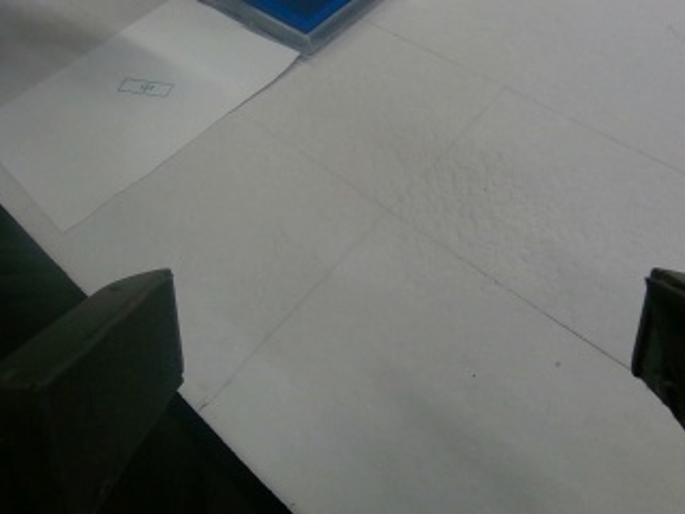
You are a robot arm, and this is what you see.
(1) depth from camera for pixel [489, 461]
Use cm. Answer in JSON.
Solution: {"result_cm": 15.0}
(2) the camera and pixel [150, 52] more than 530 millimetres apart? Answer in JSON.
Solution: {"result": false}
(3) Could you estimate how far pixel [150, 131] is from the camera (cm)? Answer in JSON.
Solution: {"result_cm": 23.7}
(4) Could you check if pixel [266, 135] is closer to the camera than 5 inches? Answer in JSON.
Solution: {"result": false}
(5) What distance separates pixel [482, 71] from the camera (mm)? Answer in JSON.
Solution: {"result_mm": 233}
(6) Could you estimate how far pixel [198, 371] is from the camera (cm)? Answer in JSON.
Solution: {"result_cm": 17.6}
